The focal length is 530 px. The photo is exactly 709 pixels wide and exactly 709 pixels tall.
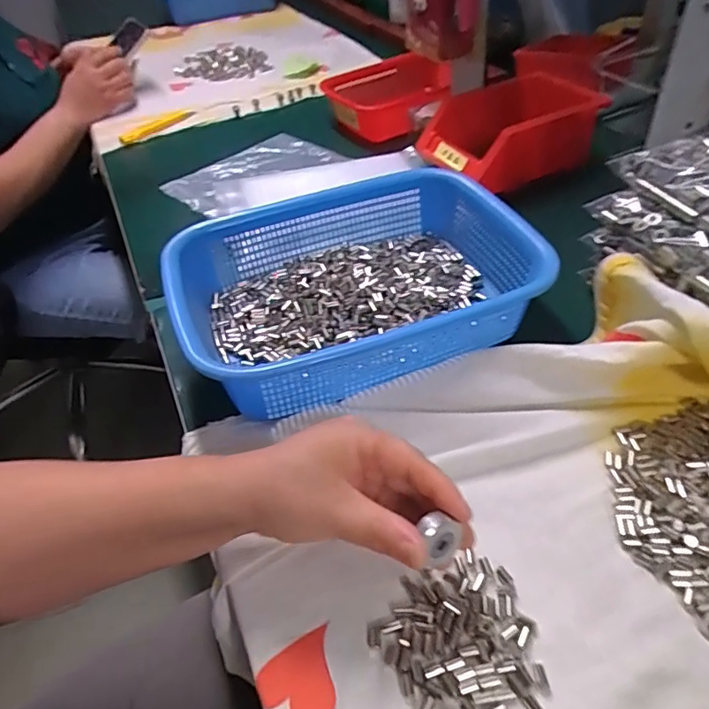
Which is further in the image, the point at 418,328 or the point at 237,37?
the point at 237,37

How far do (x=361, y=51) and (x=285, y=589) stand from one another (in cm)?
112.4

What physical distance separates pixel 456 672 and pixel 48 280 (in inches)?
35.03

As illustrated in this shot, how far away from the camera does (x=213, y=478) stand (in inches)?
11.23

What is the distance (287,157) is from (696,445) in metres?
0.613

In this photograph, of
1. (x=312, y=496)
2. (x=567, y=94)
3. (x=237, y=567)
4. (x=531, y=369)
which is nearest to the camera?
(x=312, y=496)

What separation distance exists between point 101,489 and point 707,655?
0.337 metres

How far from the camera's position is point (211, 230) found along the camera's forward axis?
470 millimetres

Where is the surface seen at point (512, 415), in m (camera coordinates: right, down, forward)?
(0.114, 0.044, 0.380)

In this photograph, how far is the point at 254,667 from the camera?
0.956ft

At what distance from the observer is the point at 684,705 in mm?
261

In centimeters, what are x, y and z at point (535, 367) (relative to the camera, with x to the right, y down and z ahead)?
(12.8, 0.9, 37.0)

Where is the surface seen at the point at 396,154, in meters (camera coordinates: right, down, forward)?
(0.055, -0.258, 0.675)

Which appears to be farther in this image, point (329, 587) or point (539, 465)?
point (539, 465)

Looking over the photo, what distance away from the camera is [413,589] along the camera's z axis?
311 mm

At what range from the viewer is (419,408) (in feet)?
1.259

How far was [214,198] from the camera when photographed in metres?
0.648

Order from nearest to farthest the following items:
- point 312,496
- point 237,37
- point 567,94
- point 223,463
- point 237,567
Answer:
point 312,496 < point 223,463 < point 237,567 < point 567,94 < point 237,37

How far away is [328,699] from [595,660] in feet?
0.462

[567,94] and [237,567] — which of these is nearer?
[237,567]

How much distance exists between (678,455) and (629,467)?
3.4cm

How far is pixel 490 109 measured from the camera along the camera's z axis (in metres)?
0.647

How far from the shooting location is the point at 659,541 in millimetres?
312
